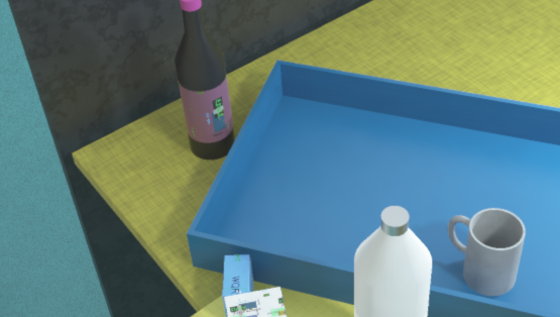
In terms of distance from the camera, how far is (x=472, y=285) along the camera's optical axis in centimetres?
127.0

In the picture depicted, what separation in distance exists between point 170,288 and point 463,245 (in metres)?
0.84

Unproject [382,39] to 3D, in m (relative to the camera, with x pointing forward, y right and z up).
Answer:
(1.686, 0.192, 0.222)

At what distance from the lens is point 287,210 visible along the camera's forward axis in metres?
1.40

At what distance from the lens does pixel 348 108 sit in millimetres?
1554

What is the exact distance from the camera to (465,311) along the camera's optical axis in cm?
119.9

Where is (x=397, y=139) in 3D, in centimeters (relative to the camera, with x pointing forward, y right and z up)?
(149.4, 19.4, 3.1)

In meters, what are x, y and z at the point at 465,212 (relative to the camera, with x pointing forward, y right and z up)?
(1.375, 0.282, -0.082)

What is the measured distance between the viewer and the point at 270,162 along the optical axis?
1.48 meters

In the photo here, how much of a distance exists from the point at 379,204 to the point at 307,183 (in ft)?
0.40

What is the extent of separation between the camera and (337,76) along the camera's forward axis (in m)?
1.51

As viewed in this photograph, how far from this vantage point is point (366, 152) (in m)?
1.48

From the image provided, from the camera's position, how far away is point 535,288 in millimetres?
1271

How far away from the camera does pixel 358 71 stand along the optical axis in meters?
1.63
